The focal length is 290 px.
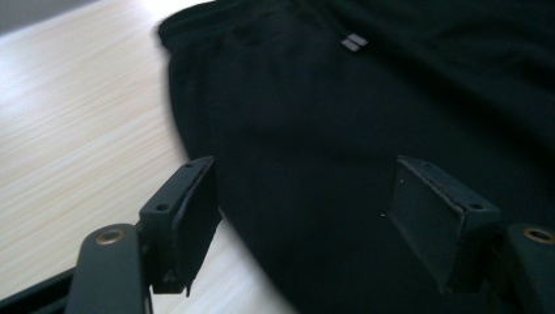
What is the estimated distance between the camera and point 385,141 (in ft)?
0.678

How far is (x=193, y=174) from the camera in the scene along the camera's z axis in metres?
0.087

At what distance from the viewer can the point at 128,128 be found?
0.232 metres

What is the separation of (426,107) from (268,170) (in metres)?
0.133

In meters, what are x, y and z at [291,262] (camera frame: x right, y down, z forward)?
(0.008, 0.061, 0.166)

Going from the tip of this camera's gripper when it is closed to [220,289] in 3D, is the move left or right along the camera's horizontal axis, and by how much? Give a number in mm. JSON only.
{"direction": "left", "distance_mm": 42}

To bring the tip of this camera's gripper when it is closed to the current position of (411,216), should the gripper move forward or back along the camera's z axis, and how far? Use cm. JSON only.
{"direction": "back", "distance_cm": 2.5}

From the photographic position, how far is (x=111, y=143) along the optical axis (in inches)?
8.88

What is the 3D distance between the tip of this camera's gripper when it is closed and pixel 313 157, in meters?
0.091

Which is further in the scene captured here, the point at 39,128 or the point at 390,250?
the point at 39,128

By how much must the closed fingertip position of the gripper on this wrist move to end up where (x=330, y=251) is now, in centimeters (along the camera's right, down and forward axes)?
(2.1, 4.8, 5.3)

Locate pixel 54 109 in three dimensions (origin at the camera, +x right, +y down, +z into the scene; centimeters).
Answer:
(-19.9, -4.3, 25.1)

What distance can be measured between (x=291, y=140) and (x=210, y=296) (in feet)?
0.378

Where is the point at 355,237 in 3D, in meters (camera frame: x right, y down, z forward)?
(0.047, 0.048, 0.170)

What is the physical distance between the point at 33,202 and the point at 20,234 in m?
0.024

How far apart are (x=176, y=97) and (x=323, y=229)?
169mm

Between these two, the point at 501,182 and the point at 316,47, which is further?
the point at 316,47

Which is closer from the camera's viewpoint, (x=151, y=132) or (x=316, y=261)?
(x=316, y=261)

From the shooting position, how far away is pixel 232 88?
24.7 centimetres

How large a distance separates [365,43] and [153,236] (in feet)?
0.853

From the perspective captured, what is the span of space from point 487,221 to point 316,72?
20.6cm

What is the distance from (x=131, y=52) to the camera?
0.288m

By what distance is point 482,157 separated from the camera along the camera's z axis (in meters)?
0.194

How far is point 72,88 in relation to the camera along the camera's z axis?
26.4cm

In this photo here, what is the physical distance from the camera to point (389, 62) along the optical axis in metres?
0.251
